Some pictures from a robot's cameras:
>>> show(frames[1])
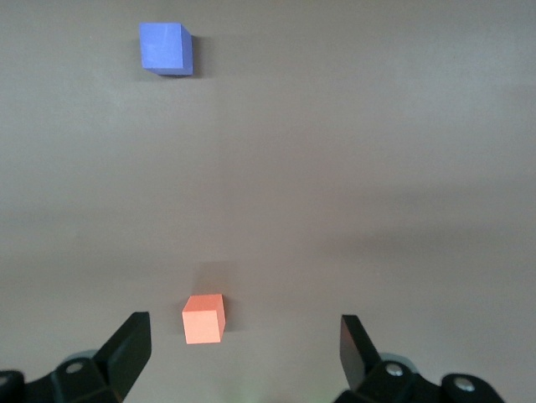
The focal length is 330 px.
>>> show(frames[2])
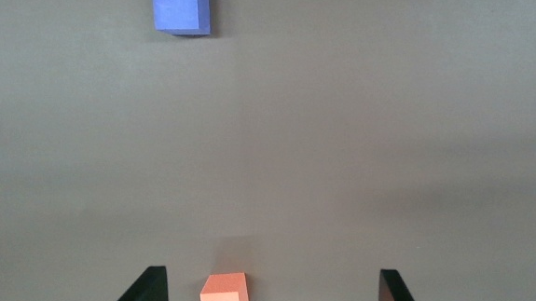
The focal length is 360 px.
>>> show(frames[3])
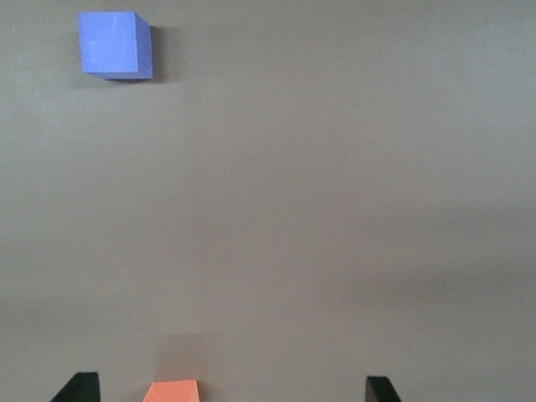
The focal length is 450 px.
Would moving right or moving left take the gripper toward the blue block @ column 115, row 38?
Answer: left
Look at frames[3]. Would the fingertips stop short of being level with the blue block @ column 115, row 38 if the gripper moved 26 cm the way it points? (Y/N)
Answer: Y
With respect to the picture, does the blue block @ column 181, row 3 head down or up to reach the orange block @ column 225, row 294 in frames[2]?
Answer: down
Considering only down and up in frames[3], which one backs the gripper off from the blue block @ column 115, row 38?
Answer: down
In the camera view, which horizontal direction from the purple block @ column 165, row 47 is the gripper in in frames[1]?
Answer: right
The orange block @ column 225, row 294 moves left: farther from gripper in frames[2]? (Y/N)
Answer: Y
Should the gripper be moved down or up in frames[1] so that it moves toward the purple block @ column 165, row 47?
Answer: up
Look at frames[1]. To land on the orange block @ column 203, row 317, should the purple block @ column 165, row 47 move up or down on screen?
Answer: down
